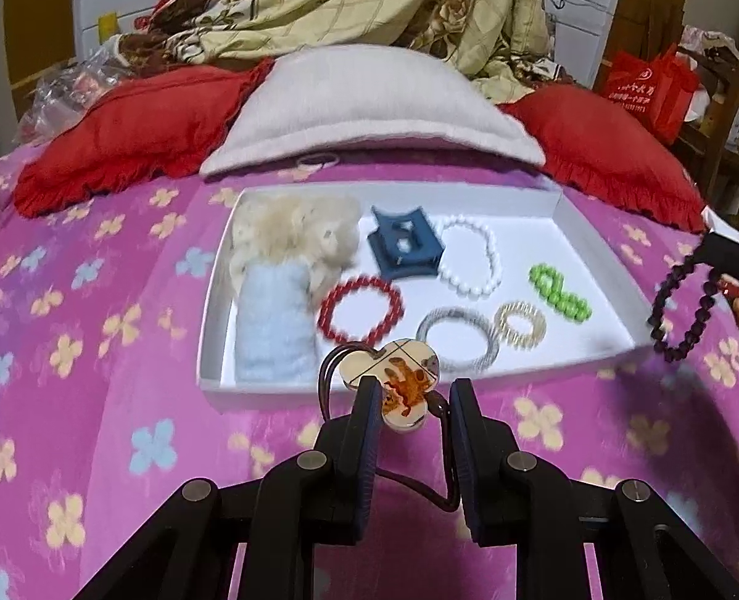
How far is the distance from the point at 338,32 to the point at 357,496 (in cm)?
89.1

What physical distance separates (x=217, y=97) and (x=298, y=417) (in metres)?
0.426

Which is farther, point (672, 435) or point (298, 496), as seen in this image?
point (672, 435)

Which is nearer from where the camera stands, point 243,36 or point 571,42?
point 243,36

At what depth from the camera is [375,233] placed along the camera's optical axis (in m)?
0.335

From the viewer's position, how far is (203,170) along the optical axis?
1.290ft

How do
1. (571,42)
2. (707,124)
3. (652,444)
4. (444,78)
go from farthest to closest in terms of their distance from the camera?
1. (571,42)
2. (707,124)
3. (444,78)
4. (652,444)

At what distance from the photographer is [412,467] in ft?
0.663

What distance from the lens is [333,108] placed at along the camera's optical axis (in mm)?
402

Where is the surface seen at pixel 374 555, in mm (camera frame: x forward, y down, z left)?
(166, 133, 1)

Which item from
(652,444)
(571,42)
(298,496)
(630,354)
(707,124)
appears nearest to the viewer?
(298,496)

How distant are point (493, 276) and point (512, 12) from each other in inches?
37.01

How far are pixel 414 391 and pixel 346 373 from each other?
26mm

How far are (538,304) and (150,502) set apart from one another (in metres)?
0.319

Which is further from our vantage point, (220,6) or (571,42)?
(571,42)

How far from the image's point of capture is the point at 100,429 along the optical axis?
7.80 inches

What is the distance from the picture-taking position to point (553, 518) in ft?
0.177

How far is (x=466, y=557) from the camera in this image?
0.164m

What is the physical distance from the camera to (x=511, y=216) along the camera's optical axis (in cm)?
38.7

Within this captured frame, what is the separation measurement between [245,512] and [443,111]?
45.7 cm

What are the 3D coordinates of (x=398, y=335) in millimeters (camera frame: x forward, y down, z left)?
(265, 25, -20)

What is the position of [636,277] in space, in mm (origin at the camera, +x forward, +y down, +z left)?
(328, -25, -280)

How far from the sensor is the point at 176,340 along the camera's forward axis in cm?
25.3
